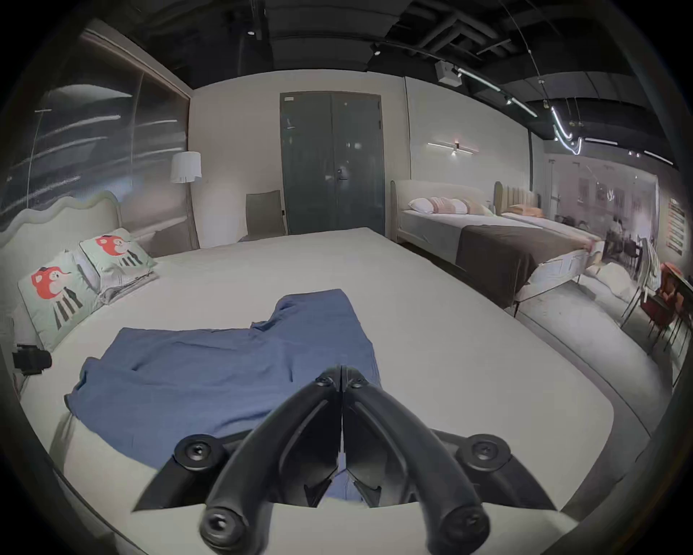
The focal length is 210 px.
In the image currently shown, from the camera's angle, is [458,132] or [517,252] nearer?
[517,252]

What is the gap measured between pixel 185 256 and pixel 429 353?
1398 millimetres

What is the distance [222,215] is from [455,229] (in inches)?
110.65

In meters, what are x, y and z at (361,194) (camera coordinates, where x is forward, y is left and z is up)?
(2.792, -0.219, 1.203)

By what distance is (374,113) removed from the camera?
2331 millimetres

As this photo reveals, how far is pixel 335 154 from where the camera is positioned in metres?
2.49

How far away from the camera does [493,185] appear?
3.07 meters

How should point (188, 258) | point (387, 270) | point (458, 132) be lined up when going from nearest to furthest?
point (387, 270), point (188, 258), point (458, 132)

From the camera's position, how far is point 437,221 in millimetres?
1924

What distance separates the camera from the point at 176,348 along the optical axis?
1.000ft

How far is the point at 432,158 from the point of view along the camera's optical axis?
106.96 inches

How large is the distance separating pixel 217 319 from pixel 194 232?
104.51 inches

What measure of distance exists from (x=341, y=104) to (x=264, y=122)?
1102 millimetres

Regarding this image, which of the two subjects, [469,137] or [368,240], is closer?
[368,240]

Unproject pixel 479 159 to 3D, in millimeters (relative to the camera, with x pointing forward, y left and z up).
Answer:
(2833, -2428, 2180)

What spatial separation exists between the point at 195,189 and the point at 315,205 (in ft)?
5.76

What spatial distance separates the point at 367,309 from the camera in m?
0.44

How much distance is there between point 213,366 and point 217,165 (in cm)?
293.7

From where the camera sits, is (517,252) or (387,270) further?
(517,252)

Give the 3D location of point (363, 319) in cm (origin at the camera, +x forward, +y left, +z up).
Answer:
(41.1, -3.5, -8.3)

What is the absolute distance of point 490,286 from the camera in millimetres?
1289

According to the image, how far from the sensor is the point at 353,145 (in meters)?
2.48

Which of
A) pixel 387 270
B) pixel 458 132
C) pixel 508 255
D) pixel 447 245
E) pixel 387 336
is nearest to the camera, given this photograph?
pixel 387 336
